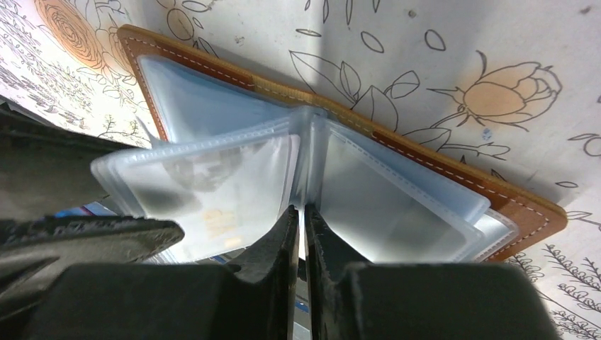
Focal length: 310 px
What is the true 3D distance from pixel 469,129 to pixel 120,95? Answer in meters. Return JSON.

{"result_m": 0.17}

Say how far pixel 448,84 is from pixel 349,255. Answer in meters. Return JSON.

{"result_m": 0.05}

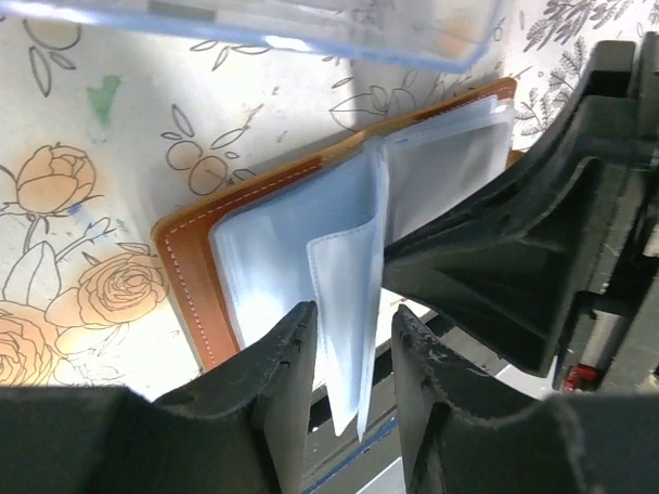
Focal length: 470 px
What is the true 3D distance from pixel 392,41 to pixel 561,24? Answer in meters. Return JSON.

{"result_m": 0.10}

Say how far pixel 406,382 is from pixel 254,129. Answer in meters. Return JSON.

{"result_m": 0.09}

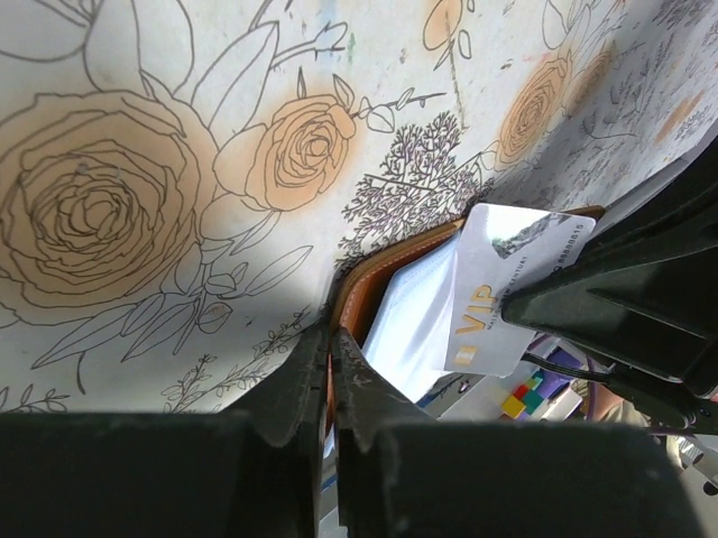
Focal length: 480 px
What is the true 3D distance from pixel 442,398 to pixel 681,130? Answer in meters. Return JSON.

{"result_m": 0.31}

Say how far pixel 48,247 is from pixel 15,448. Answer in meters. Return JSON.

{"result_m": 0.05}

